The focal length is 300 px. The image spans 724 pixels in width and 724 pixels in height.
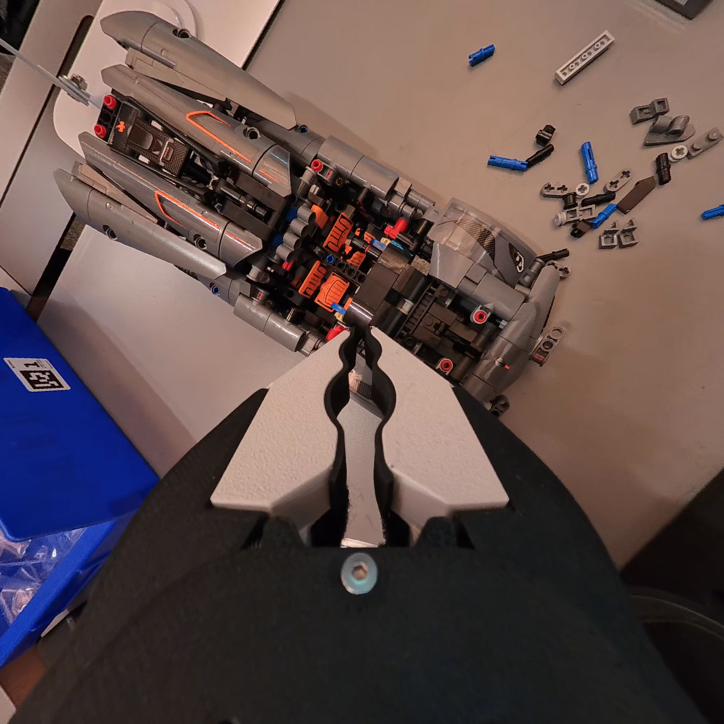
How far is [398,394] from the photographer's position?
92 millimetres

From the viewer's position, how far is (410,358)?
0.109 meters

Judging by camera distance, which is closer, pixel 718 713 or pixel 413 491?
pixel 413 491

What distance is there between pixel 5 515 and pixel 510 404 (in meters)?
0.306

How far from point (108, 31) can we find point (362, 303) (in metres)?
0.188

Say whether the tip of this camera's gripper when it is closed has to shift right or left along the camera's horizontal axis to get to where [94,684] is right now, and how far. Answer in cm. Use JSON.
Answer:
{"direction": "left", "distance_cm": 3.4}

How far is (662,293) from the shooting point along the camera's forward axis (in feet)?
0.585

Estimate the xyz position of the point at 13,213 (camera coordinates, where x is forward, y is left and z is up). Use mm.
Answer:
(310, 357, 152)

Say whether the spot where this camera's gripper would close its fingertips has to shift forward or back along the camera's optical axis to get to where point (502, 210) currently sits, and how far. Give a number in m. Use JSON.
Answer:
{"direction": "forward", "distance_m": 0.048}

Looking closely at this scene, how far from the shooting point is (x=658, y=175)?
0.177 meters

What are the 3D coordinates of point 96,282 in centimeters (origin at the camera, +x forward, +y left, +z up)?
(28.5, 24.9, 7.5)

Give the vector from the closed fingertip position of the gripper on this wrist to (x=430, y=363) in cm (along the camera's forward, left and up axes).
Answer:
(2.8, -4.0, -1.6)

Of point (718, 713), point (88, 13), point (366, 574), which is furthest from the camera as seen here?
point (88, 13)

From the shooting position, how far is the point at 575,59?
184 mm

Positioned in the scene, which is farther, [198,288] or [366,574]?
[198,288]

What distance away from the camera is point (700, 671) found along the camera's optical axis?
0.159 m

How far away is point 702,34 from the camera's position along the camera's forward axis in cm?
17.2

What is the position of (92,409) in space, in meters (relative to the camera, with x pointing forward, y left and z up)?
(0.273, 0.242, -0.043)

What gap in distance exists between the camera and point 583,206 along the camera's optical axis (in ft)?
0.611

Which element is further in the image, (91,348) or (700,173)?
(91,348)

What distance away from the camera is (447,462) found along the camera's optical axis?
0.072 meters

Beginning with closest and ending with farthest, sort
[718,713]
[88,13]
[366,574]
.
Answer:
[366,574] < [718,713] < [88,13]

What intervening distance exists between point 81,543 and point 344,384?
0.266 metres

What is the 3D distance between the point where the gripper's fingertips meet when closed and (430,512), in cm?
10.0

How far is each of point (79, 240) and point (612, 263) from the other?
0.437 metres

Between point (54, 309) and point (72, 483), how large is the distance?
18.9 centimetres

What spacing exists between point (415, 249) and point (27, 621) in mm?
403
